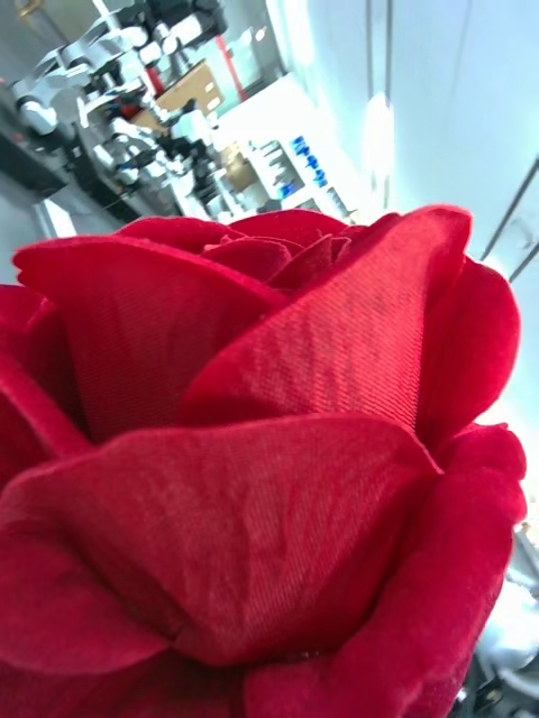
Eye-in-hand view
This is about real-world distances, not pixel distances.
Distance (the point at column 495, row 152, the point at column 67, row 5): 5.057 m.
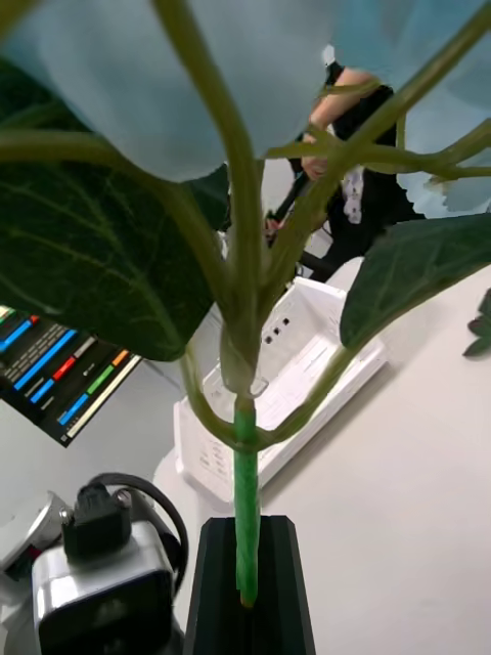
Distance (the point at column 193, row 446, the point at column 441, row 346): 0.416 m.
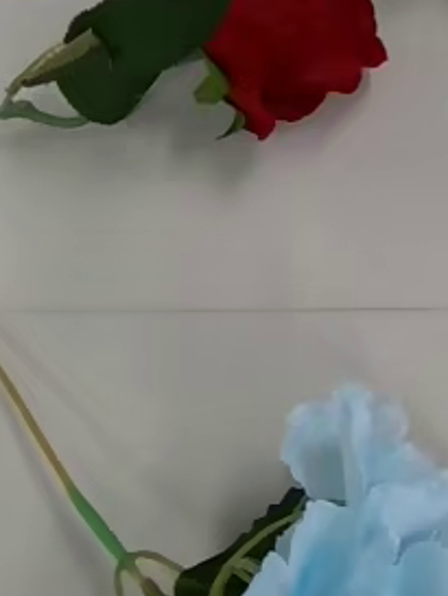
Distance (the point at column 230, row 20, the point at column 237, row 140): 0.058 m.
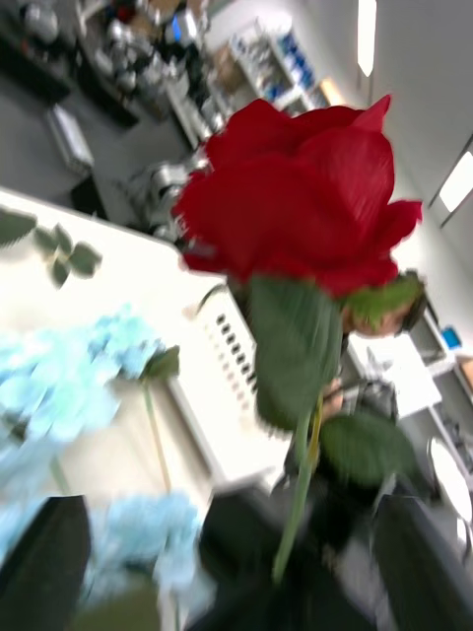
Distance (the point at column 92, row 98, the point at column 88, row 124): 0.455 m.
